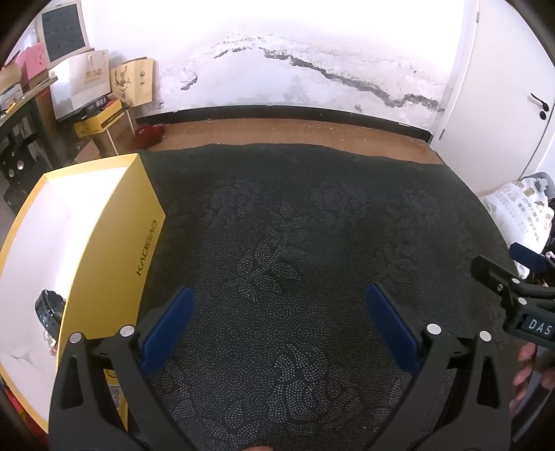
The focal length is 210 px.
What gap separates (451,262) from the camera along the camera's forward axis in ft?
0.82

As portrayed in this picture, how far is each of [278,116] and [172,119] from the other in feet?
2.71

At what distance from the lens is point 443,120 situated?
1219 millimetres

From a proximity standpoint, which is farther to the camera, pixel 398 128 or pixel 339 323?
pixel 398 128

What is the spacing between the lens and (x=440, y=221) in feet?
0.98

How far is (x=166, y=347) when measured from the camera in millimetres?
71

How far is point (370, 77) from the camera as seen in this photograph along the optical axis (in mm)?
1143

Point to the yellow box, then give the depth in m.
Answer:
(114, 243), 0.154 m

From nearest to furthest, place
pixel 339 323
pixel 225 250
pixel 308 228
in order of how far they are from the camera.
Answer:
pixel 339 323 → pixel 225 250 → pixel 308 228

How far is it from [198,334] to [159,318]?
0.446ft

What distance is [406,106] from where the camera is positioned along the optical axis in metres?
1.28

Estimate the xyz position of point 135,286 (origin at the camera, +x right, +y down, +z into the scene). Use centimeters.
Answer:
(-15.5, 6.6, 18.7)

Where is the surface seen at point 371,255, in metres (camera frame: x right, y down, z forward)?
(0.120, 0.040, 0.254)

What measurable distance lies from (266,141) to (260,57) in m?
0.60

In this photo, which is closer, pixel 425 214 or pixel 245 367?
pixel 245 367

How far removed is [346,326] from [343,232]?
0.12 meters

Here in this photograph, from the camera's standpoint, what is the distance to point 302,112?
1396 mm

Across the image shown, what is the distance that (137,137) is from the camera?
112.5 cm

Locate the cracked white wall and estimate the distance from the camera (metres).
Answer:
(278, 69), 1.143 metres
